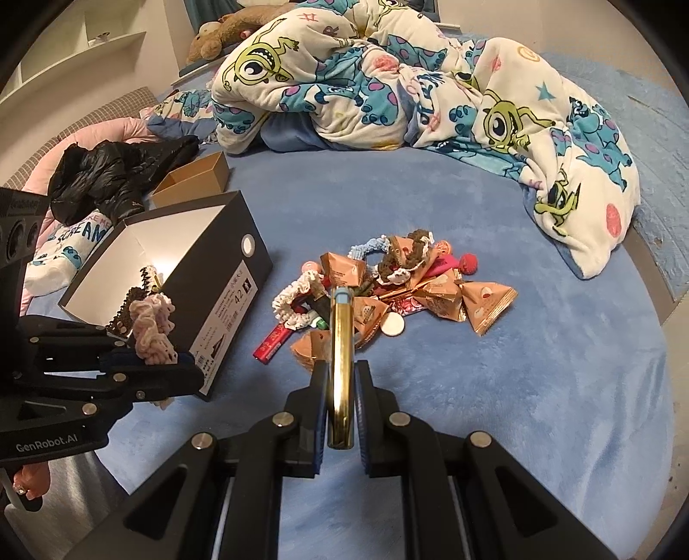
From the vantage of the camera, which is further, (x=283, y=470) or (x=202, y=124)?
(x=202, y=124)

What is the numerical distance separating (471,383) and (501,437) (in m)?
0.061

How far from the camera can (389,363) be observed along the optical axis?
0.799ft

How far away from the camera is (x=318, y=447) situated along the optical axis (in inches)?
2.83

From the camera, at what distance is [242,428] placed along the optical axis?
0.225m

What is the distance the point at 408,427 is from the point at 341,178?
1.742 ft

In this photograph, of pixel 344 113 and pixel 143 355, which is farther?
pixel 344 113

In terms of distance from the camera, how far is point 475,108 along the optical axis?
0.480 m

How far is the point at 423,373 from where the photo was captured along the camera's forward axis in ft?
0.757

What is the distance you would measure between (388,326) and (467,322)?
86mm

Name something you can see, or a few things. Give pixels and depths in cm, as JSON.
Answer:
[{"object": "rumpled cartoon-print blanket", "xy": [388, 86], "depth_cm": 50.0}, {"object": "gold-and-blue pen-like tube", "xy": [341, 362], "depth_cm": 11.0}, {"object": "small brown cardboard box", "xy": [194, 177], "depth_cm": 54.1}]

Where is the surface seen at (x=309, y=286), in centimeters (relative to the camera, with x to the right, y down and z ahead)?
(-3.1, -1.1, 26.6)

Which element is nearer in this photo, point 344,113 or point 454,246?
point 454,246

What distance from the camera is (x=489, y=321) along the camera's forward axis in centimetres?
23.6

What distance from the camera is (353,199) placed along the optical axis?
1.473ft

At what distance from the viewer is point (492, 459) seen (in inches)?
2.16

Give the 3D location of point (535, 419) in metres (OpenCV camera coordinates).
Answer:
(0.179, 0.112, 0.173)

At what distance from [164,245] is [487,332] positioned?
0.496 meters
